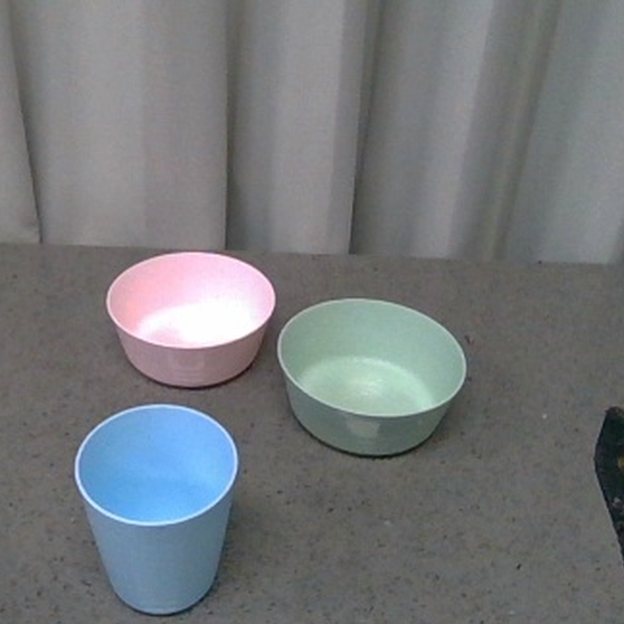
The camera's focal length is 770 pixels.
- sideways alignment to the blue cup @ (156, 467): left: 3.4 cm
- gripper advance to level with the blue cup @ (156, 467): 22.5 cm
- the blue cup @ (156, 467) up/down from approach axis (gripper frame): down: 23.6 cm
